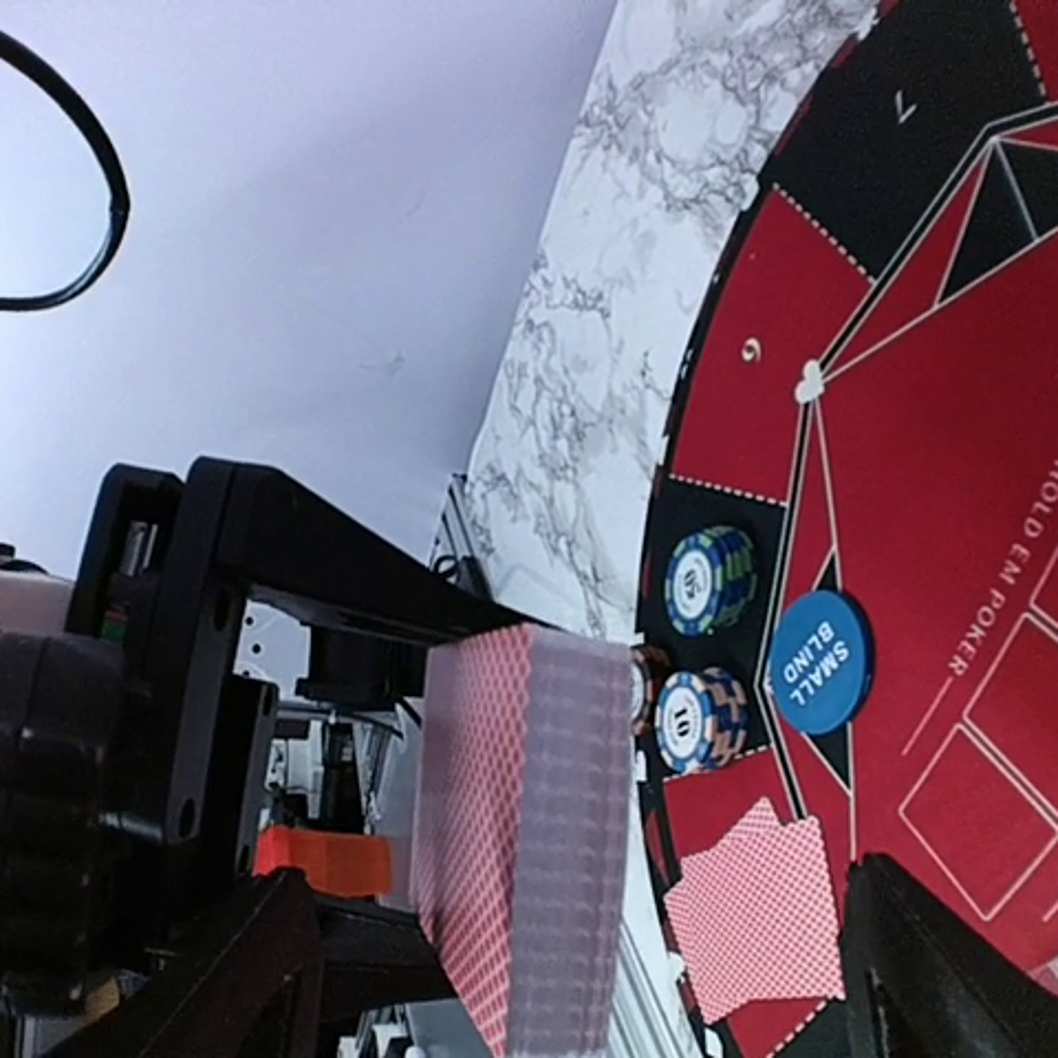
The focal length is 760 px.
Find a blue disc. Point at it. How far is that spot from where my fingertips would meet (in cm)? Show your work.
Where the fingertips would meet: at (583, 908), depth ≈ 9.4 cm
Blue disc: at (821, 651), depth ≈ 24.2 cm
Ahead = object depth - fingertip depth = 24.2 - 9.4 = 14.8 cm
Right of the fingertips ≈ 8.1 cm
Down from the fingertips ≈ -0.9 cm
Straight-line distance = √(ahead² + right² + down²) = √(14.8² + 8.1² + (-0.9)²) = 16.9 cm
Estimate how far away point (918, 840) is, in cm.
19.4
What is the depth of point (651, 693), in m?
0.321
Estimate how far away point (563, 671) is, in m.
0.100
